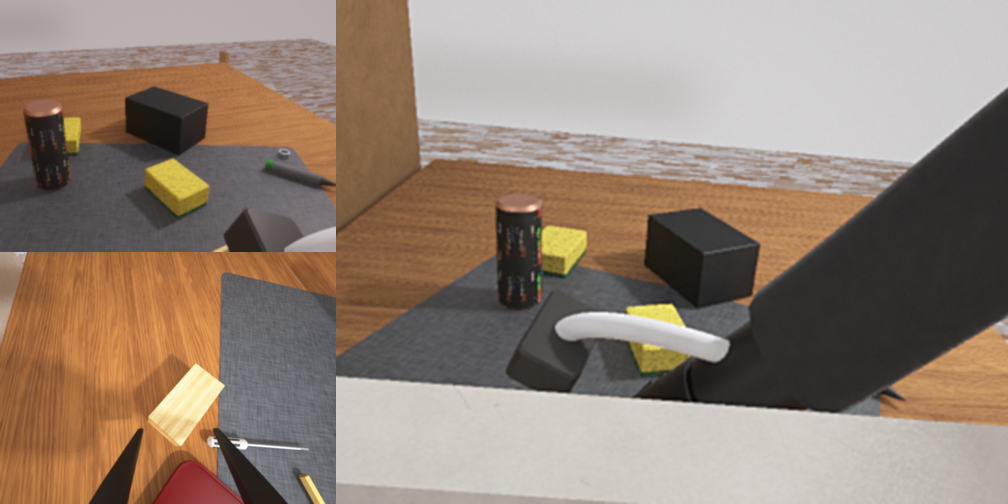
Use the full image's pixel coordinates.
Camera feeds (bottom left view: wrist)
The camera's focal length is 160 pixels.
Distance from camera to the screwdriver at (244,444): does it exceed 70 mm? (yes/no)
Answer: yes
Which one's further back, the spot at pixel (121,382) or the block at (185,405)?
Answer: The more distant is the spot at pixel (121,382).
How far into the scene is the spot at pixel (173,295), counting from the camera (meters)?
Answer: It's about 0.257 m away.
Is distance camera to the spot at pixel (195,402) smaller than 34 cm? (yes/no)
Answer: yes
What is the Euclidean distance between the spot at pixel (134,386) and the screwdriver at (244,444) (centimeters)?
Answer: Roughly 13.5 cm.
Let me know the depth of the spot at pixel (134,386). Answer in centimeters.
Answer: Estimated at 18.7 cm.
